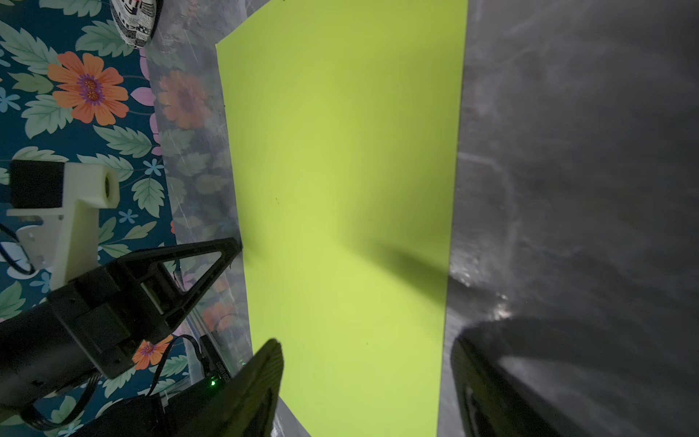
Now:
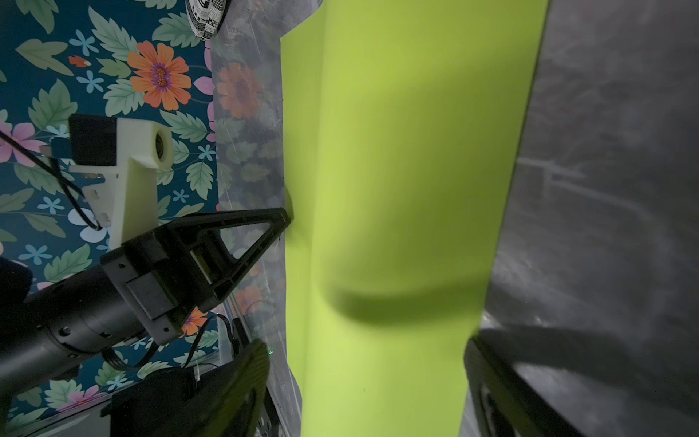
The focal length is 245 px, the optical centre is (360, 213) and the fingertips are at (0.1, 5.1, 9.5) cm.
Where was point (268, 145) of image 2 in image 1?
[222, 154]
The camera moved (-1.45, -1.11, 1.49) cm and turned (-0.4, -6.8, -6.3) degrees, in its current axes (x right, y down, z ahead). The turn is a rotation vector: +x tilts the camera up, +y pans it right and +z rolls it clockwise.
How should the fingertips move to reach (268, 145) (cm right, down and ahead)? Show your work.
Match in image 1: (222, 154)
Lens distortion: small
With the camera's turn undone = (222, 154) rotated by (0.4, 6.8, 6.3) degrees = (265, 143)
Disparity in x = 265 - 268 = -3 px, too small to triangulate
Depth ~ 23.1 cm
Right of the camera ~ -8.7 cm
Down from the camera ~ -5.9 cm
Offset = (right, down, depth) - fingertips = (-8.7, -5.9, 23.1) - (0.1, 5.1, 9.5) = (-8.8, -11.0, 13.6) cm
Would closing now pinch that exact spot? no
